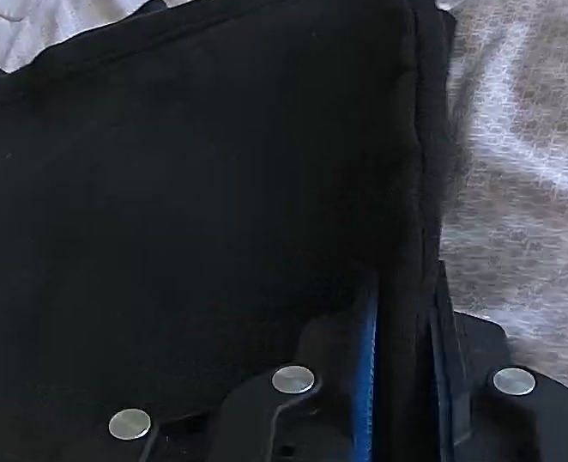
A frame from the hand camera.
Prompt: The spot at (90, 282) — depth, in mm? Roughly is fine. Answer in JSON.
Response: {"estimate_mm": 166}

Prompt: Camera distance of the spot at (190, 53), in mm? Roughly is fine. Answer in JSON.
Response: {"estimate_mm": 205}

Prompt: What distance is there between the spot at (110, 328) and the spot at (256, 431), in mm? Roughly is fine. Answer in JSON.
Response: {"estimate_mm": 98}

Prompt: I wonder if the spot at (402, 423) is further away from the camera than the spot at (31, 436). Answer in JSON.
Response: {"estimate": false}

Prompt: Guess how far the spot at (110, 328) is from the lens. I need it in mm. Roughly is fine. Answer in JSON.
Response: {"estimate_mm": 155}

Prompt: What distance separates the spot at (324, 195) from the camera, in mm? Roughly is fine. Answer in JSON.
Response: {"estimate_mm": 148}

